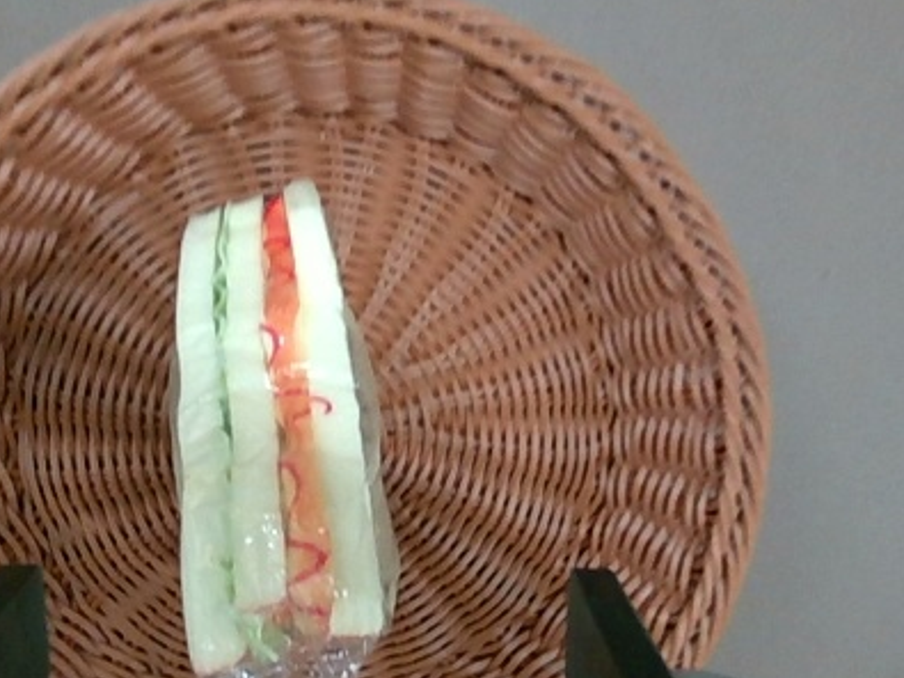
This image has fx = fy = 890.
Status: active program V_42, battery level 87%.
How far forward must the end effector still travel before its fingertips draw level with the basket at <557, 312>? Reply in plain English. 16 centimetres from the fingertips.
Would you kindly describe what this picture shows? A wrapped, layered sandwich lies in a round brown woven basket on a plain grey surface, with dark gripper fingers visible at the bottom edge.
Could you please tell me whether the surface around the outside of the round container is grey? Yes, the surface around it is grey.
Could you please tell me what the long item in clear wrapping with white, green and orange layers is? It is a sandwich.
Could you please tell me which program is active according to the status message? Program V_42
Sideways distance, fingertips to the basket at <557, 312>? Reply in plain English. Just about 8 centimetres to the right.
What translation of the gripper, in its own frame, lands the fingertips on the sandwich at <278, 436>? Reply in plain English. The sandwich at <278, 436> is 1 centimetre to the left, 1 centimetre up and 6 centimetres forward.
